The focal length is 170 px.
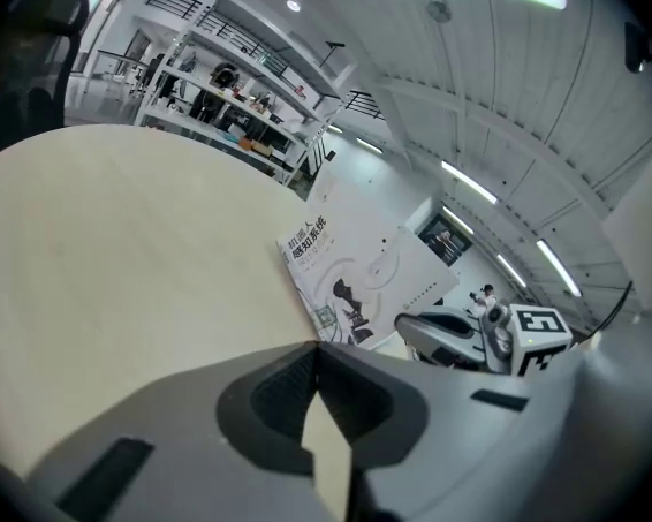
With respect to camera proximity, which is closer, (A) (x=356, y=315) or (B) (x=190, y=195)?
(A) (x=356, y=315)

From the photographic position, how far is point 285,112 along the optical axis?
432.6 centimetres

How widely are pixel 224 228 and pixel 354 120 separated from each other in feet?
20.15

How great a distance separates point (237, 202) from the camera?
359mm

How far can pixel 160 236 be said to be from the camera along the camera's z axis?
0.553 ft

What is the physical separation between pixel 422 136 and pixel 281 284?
14.746 ft

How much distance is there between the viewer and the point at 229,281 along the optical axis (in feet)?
0.65

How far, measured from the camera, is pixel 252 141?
1803mm

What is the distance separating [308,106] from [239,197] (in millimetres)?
2135

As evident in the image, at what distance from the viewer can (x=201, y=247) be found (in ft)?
0.67

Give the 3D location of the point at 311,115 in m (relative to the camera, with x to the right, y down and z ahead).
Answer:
(-0.176, -1.947, 1.916)

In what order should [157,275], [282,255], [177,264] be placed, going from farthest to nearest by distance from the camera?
[282,255], [177,264], [157,275]

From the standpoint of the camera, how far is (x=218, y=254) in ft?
0.71

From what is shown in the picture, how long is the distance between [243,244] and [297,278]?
10.5 centimetres

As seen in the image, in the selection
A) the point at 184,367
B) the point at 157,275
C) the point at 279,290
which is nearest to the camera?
the point at 184,367

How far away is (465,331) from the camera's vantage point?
179 millimetres

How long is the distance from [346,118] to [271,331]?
21.297ft

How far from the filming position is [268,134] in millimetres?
3158

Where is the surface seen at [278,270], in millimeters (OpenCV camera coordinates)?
(-78, 15, 278)

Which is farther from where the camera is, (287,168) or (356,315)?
(287,168)

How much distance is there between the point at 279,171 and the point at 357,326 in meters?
2.73

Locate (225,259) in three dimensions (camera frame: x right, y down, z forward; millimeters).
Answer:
(-139, -1, 219)

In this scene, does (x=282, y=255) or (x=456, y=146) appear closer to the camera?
(x=282, y=255)
